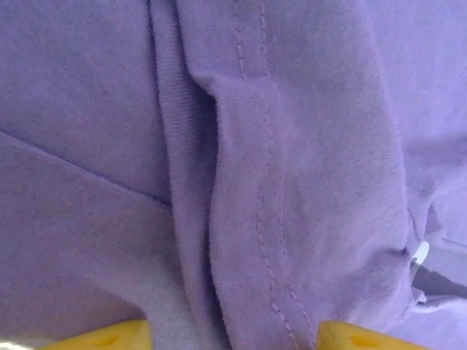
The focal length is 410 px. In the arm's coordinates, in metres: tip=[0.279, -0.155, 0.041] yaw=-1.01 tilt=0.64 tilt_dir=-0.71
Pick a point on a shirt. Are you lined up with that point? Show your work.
Shirt: at (259, 251)
Going straight down, the gripper lands at: (232, 315)
Offset right in the picture ≈ 0.010 m
Offset up in the picture ≈ 0.012 m
Picture right, in the arm's axes = (cos(yaw), sin(yaw)) = (cos(-1.01), sin(-1.01)) = (0.532, -0.847)
Picture up, in the arm's axes = (-sin(yaw), cos(yaw)) = (0.847, 0.532)
Move = offset right × picture right + offset up × picture up = 0.010 × (0.532, -0.847) + 0.012 × (0.847, 0.532) = (0.015, -0.002) m
Goal = tip + move = (0.279, -0.155) + (0.015, -0.002) = (0.294, -0.157) m
Distance to move = √(0.015² + (-0.002)²) = 0.015 m
Lined up (within 0.02 m)? 0.015 < 0.02, so yes
